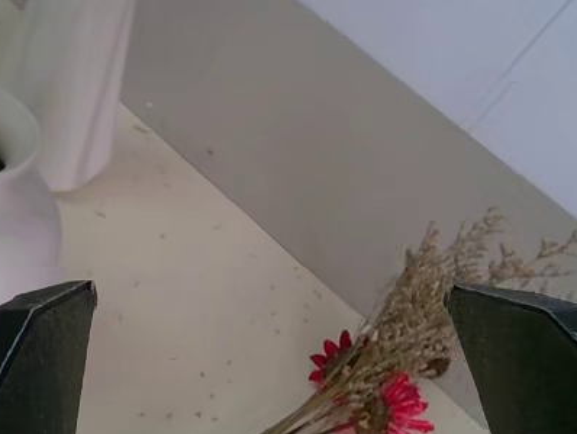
Guess how far the surface at (x=83, y=161) is from the lens. Report lengths in inches.
Answer: About 13.6 inches
Is the surface at (x=181, y=131) farther from the camera than the surface at (x=63, y=404), or is it the other way around?
Answer: The surface at (x=181, y=131)
whats closer to the camera the surface at (x=502, y=376) or the surface at (x=319, y=289)
Answer: The surface at (x=502, y=376)
camera to the surface at (x=45, y=346) distance pls
Report lengths in inches.
Answer: About 2.9 inches
Between the surface at (x=0, y=399) and the surface at (x=319, y=289), what's the distance, in inches?
Answer: About 15.1 inches
